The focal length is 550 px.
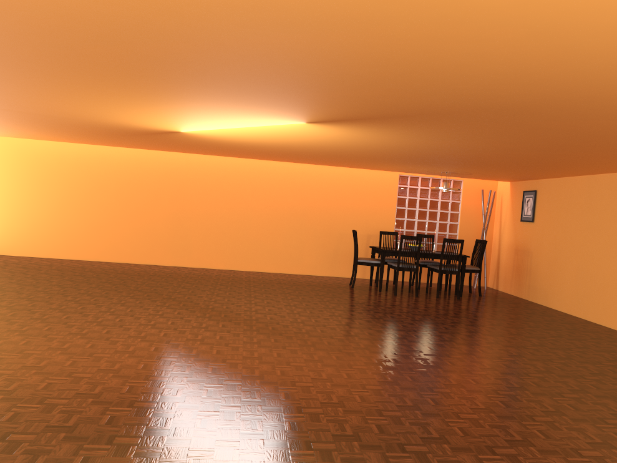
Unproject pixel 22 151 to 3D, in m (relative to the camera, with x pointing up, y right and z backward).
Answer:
(1.19, -4.24, -8.23)

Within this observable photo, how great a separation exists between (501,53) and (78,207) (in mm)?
7473

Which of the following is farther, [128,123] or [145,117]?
[128,123]

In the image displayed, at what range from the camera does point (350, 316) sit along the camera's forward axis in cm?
556

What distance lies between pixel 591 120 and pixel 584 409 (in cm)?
173

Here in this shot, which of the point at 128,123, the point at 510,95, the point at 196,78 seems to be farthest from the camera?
the point at 128,123

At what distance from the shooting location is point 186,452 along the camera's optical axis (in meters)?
2.26

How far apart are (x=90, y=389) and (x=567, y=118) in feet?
10.4

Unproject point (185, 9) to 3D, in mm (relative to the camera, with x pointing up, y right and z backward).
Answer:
(802, -445, -2007)

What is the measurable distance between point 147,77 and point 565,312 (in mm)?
5886

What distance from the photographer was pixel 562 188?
7.19m

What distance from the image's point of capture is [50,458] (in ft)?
6.98

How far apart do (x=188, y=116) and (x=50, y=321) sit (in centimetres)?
196

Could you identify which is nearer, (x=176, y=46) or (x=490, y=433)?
(x=176, y=46)

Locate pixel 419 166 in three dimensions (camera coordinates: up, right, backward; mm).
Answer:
(853, 1453, -7232)

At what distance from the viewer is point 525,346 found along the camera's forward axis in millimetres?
4796

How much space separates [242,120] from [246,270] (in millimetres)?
4423

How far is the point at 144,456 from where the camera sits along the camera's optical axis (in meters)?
2.20

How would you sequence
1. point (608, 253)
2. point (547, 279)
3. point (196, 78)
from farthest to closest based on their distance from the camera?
point (547, 279), point (608, 253), point (196, 78)

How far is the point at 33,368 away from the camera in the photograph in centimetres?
317

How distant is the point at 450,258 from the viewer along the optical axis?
7.35m

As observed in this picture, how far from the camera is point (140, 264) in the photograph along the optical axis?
8481mm

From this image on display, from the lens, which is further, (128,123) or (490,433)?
(128,123)
